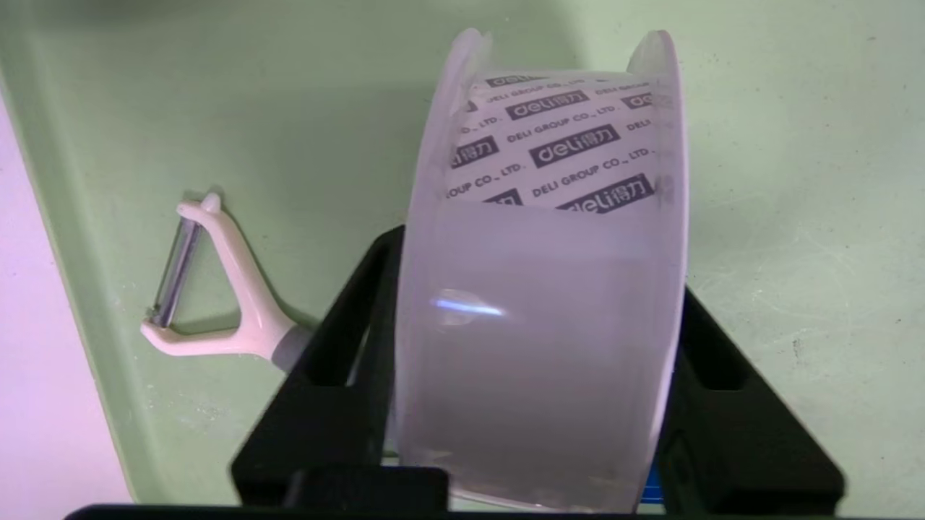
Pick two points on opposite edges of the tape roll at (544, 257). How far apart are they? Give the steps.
True size ≈ 4.4 cm
Opposite edges: (402, 254), (683, 276)
Size in the image = √((683 - 402)² + (276 - 254)²) = 282 px
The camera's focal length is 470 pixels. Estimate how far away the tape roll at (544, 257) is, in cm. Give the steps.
Distance from the camera = focal length × true size / size in the image = 470 × 4.4 / 282 = 7.3 cm
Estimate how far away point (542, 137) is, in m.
0.082
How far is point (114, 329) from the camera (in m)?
0.202
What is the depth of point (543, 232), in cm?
7.5
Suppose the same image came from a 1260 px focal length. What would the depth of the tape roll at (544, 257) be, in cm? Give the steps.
Distance from the camera = focal length × true size / size in the image = 1260 × 4.4 / 282 = 19.7 cm
